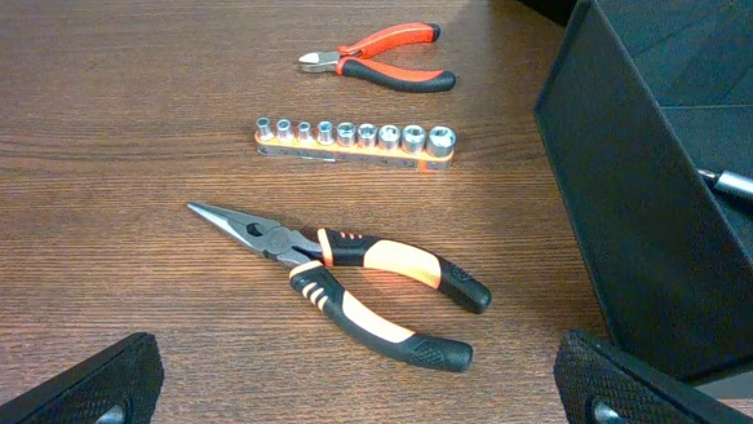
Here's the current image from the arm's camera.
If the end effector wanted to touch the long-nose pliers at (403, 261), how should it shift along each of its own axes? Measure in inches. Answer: right: 0.8, down: 1.7, forward: 4.1
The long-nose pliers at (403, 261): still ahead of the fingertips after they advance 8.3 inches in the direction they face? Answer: no
